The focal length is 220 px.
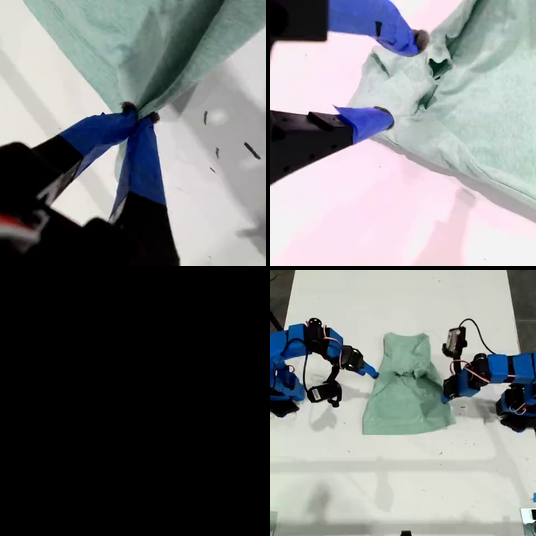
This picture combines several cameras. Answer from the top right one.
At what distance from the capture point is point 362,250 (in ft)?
0.570

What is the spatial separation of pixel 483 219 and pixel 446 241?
0.027 m

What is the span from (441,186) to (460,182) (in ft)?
0.048

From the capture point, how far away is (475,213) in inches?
5.10

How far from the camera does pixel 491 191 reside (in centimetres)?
12.9

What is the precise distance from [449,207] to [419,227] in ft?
0.086

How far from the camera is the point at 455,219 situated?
0.135 m

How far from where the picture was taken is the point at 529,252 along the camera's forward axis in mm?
109

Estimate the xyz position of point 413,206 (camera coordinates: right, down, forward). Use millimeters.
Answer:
(7, 53, 157)

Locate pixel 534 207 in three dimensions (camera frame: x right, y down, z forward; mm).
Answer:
(68, 38, 110)

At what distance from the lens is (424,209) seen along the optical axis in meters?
0.150

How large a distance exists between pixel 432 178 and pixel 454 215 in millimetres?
30

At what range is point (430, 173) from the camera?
6.29 inches

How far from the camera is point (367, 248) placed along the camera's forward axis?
0.563 feet

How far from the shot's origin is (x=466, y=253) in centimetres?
12.5

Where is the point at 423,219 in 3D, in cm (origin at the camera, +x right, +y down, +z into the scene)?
(1.4, 5.9, 14.8)
